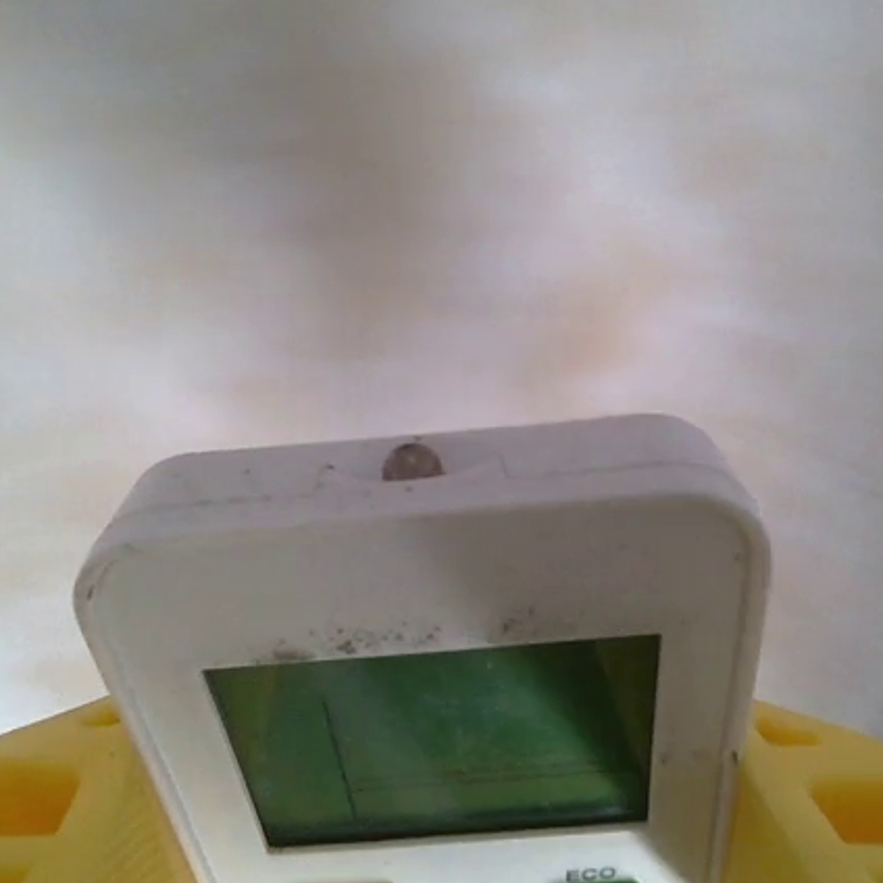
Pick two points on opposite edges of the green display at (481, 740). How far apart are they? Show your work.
Actual span: about 3.6 cm
Edge pixels: (238, 759), (651, 727)
Apparent span = sqrt((651 - 238)^2 + (759 - 727)^2) = 414 px
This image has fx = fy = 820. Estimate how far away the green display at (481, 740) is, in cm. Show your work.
Distance = focal length * actual span / apparent span = 820 * 3.6 / 414 = 7.1 cm
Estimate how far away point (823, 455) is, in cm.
40.8
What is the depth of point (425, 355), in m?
0.219
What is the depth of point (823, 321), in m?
0.357
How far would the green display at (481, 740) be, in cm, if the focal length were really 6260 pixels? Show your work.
Distance = focal length * actual span / apparent span = 6260 * 3.6 / 414 = 54.4 cm
